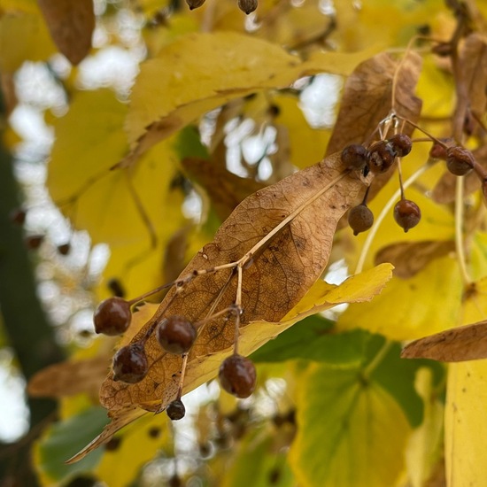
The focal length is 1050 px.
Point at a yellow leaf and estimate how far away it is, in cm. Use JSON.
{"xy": [251, 341], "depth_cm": 20.9}
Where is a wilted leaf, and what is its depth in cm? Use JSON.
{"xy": [260, 278], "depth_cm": 21.4}
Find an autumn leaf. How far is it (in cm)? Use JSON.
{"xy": [213, 80], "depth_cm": 27.3}
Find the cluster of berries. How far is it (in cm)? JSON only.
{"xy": [168, 343], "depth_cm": 19.1}
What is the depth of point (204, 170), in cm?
29.2
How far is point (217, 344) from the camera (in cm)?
21.2
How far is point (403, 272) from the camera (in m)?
0.287
